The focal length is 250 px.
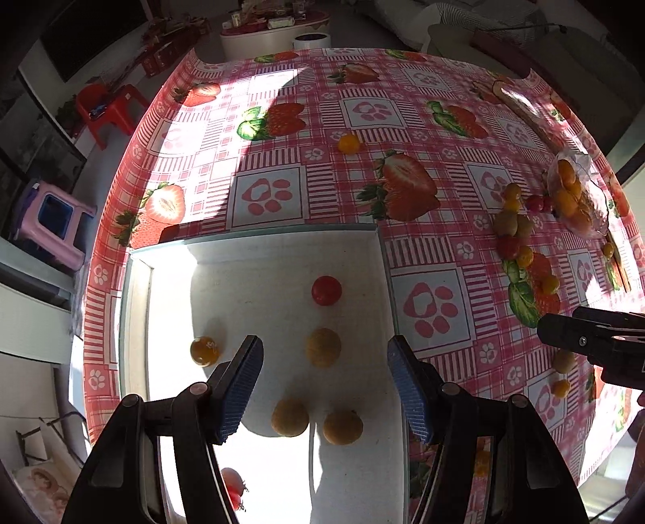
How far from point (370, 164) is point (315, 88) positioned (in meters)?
0.172

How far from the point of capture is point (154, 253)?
0.560ft

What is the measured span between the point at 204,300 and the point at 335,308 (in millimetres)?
106

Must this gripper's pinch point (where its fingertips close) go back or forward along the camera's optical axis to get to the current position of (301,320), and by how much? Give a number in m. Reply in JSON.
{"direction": "forward", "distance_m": 0.051}

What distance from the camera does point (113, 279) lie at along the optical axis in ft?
0.566

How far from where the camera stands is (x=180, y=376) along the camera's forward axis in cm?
16.6

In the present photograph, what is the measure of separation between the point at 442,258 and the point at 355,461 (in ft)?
0.589

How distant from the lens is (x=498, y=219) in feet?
0.630

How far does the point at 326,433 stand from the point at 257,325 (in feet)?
0.306

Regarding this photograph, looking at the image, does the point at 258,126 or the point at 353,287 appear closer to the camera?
the point at 353,287

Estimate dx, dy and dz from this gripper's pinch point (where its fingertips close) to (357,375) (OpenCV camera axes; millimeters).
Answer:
(23, 37, 37)

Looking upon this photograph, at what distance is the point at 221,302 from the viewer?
186 millimetres

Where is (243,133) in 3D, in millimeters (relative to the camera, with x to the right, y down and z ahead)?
(-98, -171, 255)

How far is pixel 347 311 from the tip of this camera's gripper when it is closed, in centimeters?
5.6

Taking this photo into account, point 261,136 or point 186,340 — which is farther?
point 261,136

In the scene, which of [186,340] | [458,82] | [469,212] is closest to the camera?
[186,340]

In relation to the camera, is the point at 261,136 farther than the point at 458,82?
No

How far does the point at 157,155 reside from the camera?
23.0 cm

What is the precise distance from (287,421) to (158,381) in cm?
12.1

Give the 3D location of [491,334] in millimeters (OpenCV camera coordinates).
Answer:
(143, 51, 176)

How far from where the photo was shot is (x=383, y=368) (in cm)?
16.9

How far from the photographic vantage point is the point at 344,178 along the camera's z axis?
0.742ft

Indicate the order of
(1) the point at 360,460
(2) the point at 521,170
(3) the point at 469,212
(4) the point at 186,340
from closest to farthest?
(1) the point at 360,460 < (4) the point at 186,340 < (3) the point at 469,212 < (2) the point at 521,170

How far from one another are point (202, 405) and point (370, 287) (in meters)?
0.146

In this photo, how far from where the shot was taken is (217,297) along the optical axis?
18.8 cm

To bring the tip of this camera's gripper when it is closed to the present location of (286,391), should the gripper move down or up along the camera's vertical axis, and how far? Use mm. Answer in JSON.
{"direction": "down", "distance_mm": 49}

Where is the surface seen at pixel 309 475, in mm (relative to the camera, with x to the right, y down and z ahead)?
(-12, 151, 142)
